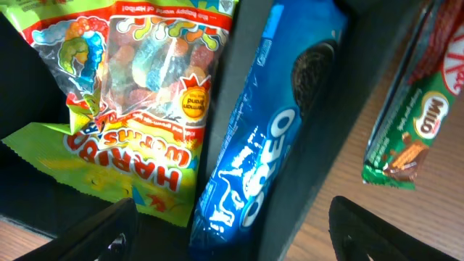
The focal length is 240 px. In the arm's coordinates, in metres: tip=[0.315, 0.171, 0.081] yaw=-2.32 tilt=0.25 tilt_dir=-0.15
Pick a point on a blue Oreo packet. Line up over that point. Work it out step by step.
Blue Oreo packet: at (307, 22)
Going straight down, the gripper lands at: (241, 170)
Error right in the picture ≈ 0.032 m
Error up in the picture ≈ 0.082 m
Picture right, in the arm's axes = (cos(yaw), sin(yaw)) = (cos(-2.32), sin(-2.32)) = (-0.681, -0.732)
Picture up, in the arm's axes = (-sin(yaw), cos(yaw)) = (0.732, -0.681)
Move = error right × picture right + error up × picture up = 0.032 × (-0.681, -0.732) + 0.082 × (0.732, -0.681) = (0.038, -0.079) m
Goal = tip + move = (0.315, 0.171) + (0.038, -0.079) = (0.353, 0.092) m
Length of the move = √(0.038² + (-0.079)²) = 0.088 m
Lined up before the move (within 0.02 m)? 0.088 ≥ 0.02, so no
